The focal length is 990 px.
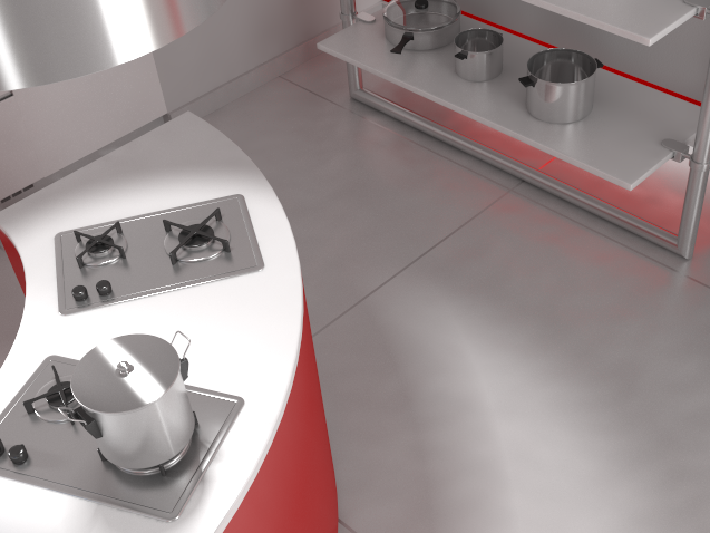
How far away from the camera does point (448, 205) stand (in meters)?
3.79

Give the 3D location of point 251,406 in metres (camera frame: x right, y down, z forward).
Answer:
(-0.20, 0.27, 1.93)

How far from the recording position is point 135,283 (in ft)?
7.31

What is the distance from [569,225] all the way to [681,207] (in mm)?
437

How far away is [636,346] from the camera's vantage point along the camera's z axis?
3149 millimetres

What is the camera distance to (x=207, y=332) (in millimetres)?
2098

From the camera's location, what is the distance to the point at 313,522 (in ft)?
7.37

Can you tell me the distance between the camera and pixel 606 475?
2780 millimetres

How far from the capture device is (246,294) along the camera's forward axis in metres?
2.18

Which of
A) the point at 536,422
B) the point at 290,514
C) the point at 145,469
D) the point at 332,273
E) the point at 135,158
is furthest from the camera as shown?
the point at 332,273

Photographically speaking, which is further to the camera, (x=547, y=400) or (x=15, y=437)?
(x=547, y=400)

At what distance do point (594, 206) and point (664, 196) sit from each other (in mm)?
307

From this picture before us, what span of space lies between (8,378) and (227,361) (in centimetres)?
45

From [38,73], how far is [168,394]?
24.0 inches

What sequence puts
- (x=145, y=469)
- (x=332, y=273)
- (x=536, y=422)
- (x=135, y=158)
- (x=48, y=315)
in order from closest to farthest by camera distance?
(x=145, y=469), (x=48, y=315), (x=135, y=158), (x=536, y=422), (x=332, y=273)

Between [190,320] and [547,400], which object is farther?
[547,400]

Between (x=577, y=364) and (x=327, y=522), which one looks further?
(x=577, y=364)

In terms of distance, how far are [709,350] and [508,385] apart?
662 mm

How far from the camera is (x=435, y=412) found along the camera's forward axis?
3.02m

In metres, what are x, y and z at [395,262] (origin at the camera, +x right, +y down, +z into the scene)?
(0.15, -0.01, 3.56)

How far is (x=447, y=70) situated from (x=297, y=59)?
1133 mm

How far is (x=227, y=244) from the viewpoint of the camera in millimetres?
2268

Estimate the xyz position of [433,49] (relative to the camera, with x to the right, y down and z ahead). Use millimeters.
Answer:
(304, -839, 3861)
